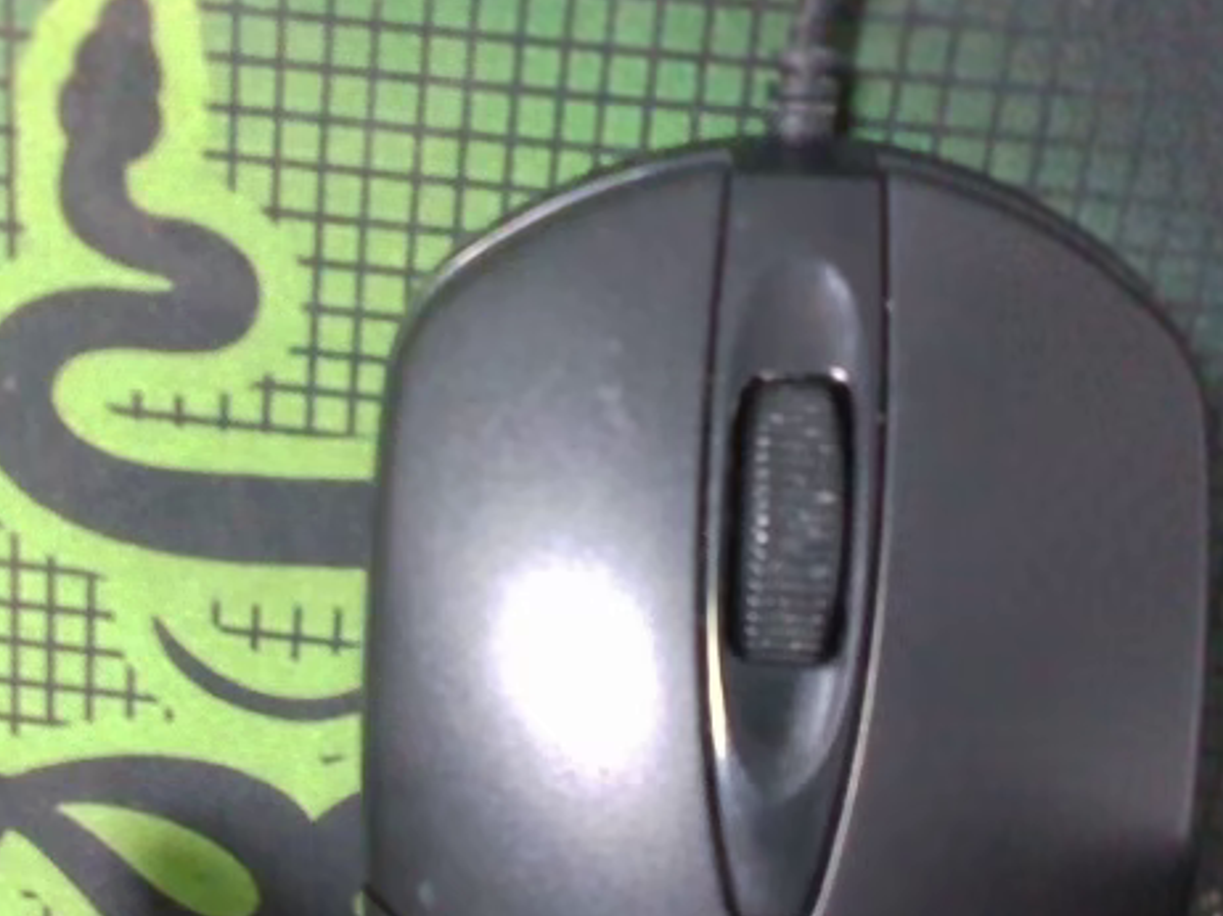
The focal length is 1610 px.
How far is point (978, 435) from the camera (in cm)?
10.8
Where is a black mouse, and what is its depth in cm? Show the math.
Position in the image: (779, 655)
Edges: (369, 673), (1200, 673)
Span in the image = 1200 - 369 = 831 px
True span: about 5.8 cm
Depth = focal length * true span / span in the image = 1610 * 5.8 / 831 = 11.2 cm
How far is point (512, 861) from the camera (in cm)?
11.2
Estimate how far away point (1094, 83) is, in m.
0.123
